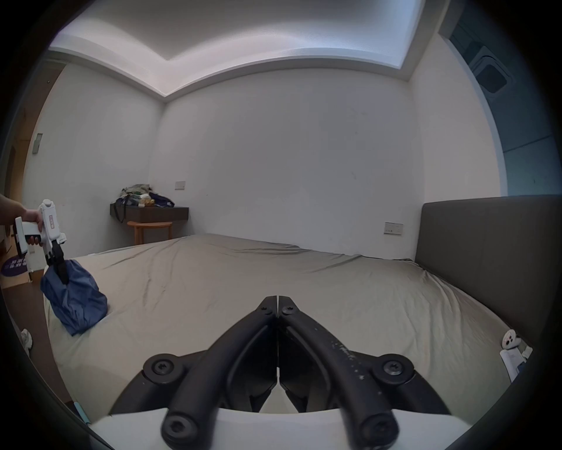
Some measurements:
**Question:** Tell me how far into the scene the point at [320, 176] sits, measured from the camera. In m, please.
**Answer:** I'd estimate 1.306 metres.

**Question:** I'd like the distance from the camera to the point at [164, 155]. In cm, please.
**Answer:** 173.9 centimetres.

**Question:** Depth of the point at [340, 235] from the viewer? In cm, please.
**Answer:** Depth: 130.3 centimetres.

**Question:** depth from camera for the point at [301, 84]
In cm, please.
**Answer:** Close to 126.1 centimetres.

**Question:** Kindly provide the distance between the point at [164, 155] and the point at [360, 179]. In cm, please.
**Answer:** 233.1 centimetres

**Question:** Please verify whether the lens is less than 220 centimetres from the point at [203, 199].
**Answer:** Yes.

